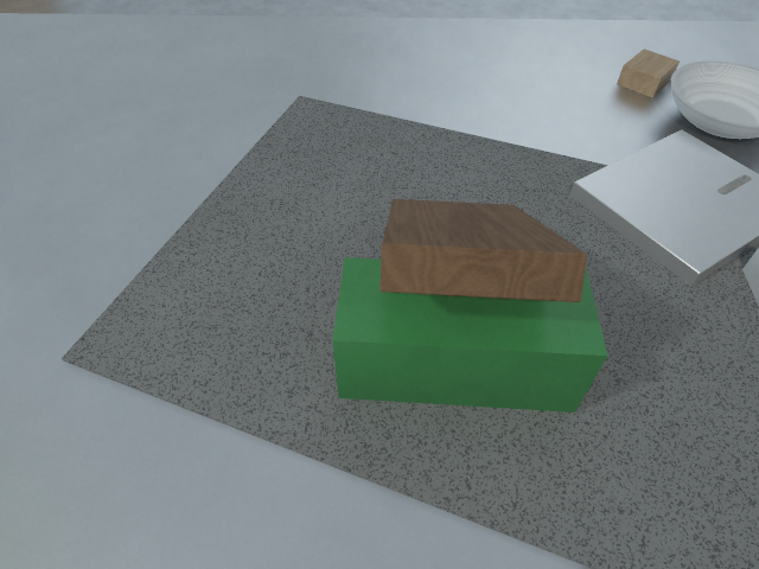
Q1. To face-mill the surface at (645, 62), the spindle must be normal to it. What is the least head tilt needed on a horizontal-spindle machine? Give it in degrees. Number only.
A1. 90

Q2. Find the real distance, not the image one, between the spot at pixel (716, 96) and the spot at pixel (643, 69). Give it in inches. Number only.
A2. 2.3

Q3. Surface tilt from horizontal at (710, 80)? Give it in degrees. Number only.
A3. 52

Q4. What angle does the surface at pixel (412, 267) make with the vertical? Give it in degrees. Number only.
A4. 34

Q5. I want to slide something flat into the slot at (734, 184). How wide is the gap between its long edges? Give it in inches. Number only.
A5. 0.2

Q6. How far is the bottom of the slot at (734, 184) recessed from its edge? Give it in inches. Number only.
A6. 0.3

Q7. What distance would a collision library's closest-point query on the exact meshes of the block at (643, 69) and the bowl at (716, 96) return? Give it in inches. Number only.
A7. 0.4

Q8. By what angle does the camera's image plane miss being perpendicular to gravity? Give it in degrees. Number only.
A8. 40

